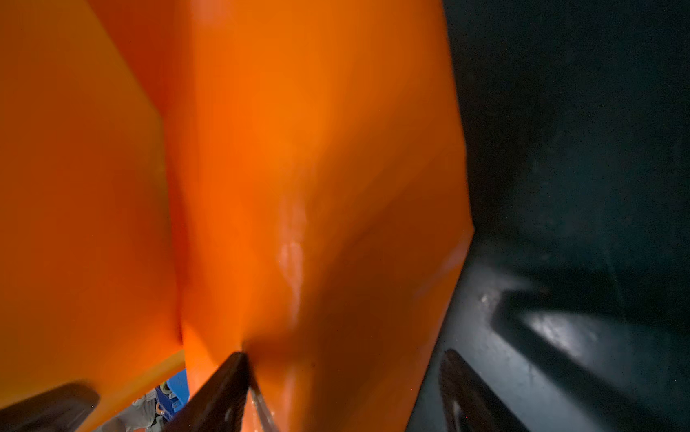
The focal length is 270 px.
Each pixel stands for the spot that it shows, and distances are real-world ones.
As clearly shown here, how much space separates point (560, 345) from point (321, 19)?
0.365ft

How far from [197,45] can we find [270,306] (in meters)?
0.07

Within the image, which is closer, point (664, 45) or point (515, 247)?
point (664, 45)

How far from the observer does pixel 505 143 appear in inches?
3.68

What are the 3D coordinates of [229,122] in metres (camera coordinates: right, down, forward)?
(-0.028, -0.021, 0.064)

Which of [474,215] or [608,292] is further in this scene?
[474,215]

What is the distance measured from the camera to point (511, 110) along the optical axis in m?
0.09

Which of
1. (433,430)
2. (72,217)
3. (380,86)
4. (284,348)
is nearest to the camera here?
(380,86)

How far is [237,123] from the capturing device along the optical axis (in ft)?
0.20

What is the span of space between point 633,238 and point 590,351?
3.4 centimetres

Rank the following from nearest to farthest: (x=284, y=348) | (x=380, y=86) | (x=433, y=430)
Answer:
(x=380, y=86)
(x=284, y=348)
(x=433, y=430)

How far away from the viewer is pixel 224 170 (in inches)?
2.86

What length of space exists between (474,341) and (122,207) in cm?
15.8

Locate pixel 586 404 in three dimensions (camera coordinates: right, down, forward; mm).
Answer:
(75, 55, 88)

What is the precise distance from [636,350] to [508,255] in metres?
0.04

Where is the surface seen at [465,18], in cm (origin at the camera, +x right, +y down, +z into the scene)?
(4.3, -6.6, 9.7)

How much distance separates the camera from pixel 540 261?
0.299 ft

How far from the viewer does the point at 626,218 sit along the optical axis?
0.07 m

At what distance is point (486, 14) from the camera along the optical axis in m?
0.09

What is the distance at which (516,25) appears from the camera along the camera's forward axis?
86mm

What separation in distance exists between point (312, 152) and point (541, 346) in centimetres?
9.9

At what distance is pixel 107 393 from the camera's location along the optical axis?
0.388 feet

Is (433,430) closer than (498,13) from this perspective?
No
